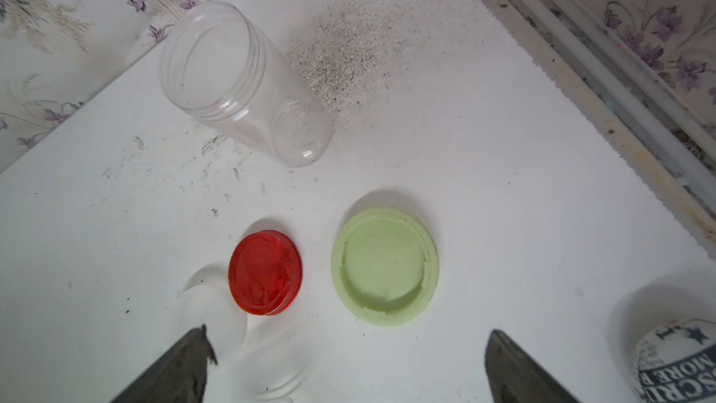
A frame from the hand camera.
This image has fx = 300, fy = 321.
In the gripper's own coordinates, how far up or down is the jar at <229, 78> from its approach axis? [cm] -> The TCP, moving up or down in the end effector's frame to center on the jar at <229, 78>, needs to go 6.1 cm up.
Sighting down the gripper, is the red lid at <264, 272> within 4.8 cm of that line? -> no
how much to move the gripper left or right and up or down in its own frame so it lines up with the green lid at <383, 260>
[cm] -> It's 2.9 cm to the right and 6.4 cm down.
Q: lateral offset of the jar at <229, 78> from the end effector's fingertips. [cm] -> Roughly 6.4 cm to the left.
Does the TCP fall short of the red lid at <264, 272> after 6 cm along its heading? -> yes
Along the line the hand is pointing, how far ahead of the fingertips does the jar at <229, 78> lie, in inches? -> The jar at <229, 78> is 4.1 in ahead.
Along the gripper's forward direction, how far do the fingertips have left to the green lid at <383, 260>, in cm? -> The green lid at <383, 260> is 11.3 cm ahead.
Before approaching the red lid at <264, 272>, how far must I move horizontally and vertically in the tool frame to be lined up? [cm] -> Aligning the claw with the red lid at <264, 272> in the tool frame takes 6.7 cm to the left and 8.4 cm down.
